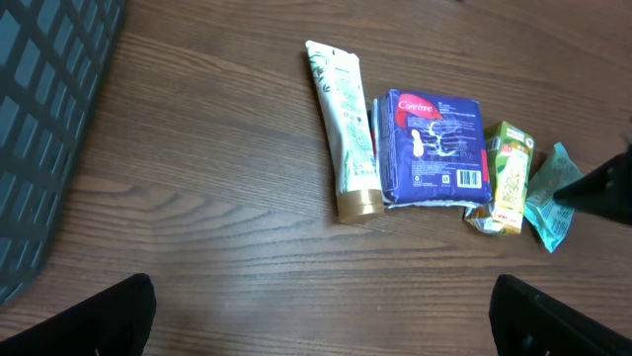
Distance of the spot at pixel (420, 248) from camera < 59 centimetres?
Yes

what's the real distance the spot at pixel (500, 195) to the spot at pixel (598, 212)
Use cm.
9.6

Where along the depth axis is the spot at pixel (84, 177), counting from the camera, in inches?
11.9

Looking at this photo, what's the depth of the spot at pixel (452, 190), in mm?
342

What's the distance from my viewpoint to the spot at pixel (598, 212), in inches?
13.5

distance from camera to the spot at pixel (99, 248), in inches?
11.5

